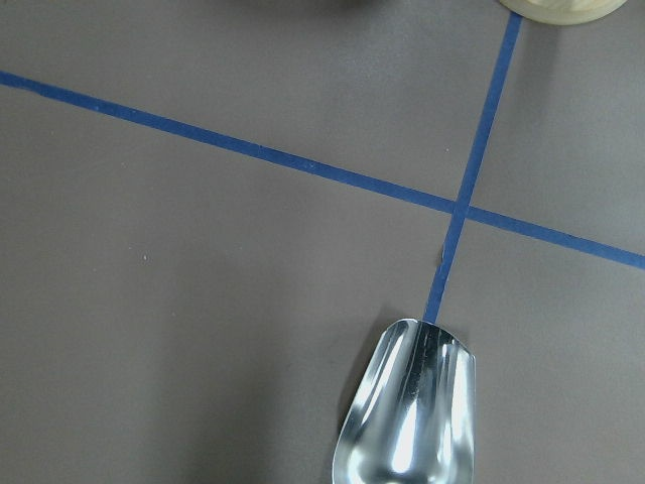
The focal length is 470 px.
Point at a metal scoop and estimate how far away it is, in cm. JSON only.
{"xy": [408, 429], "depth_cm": 32.6}
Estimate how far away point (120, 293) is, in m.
0.349
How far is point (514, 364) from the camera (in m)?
0.352
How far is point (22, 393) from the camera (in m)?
0.345
